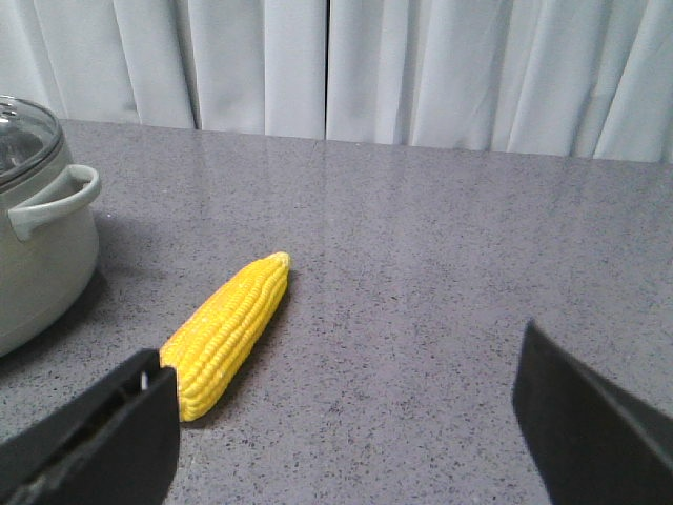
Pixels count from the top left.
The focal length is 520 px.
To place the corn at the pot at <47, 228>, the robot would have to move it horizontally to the left in the image.
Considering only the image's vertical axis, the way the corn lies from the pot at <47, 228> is down.
